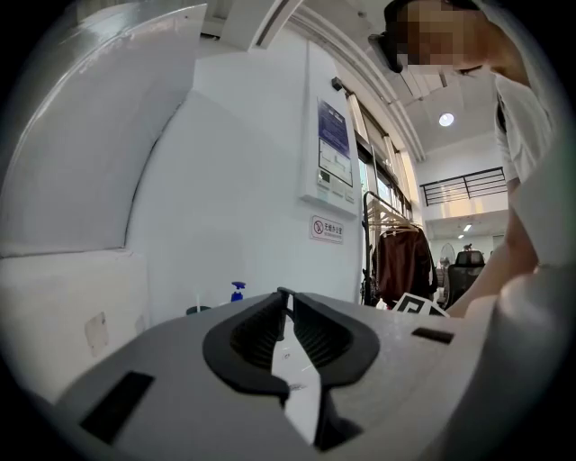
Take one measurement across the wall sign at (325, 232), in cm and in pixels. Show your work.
Real span: about 11.6 cm
Opposite edges: (324, 241), (328, 219)
Span in pixels = sqrt((328 - 324)^2 + (241 - 219)^2) = 22 px
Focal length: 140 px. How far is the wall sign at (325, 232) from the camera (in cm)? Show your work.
Distance = focal length * real span / span in pixels = 140 * 11.6 / 22 = 73.8 cm
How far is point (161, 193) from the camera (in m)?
0.329
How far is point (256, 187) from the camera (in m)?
0.508
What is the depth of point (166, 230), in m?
0.334
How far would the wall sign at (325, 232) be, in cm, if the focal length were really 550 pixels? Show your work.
Distance = focal length * real span / span in pixels = 550 * 11.6 / 22 = 290.0 cm
